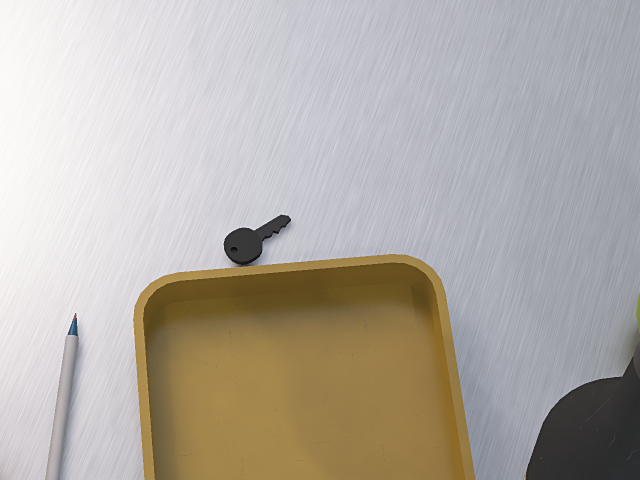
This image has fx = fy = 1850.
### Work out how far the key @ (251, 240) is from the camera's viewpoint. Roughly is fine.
Roughly 101 cm

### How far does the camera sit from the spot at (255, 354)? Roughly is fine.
Roughly 98 cm

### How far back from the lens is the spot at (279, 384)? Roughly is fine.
Roughly 97 cm

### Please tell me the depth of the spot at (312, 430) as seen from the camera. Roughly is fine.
Roughly 96 cm

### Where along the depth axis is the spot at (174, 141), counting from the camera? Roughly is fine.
Roughly 105 cm

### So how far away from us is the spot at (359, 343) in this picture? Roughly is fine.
Roughly 99 cm

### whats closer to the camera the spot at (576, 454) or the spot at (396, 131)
The spot at (576, 454)

